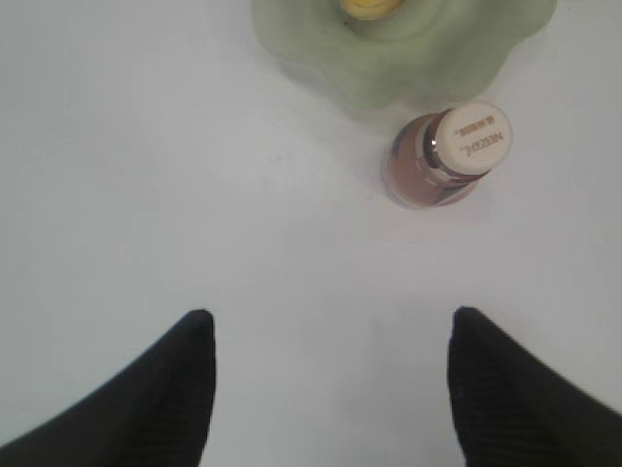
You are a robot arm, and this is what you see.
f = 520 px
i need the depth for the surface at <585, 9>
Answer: Maybe 379 mm.
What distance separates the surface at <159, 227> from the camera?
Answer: It's roughly 398 mm from the lens.
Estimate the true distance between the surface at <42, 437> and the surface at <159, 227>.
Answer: My estimate is 336 mm.
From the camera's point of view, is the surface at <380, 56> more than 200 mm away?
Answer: yes
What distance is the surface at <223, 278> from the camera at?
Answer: It's about 396 mm away.
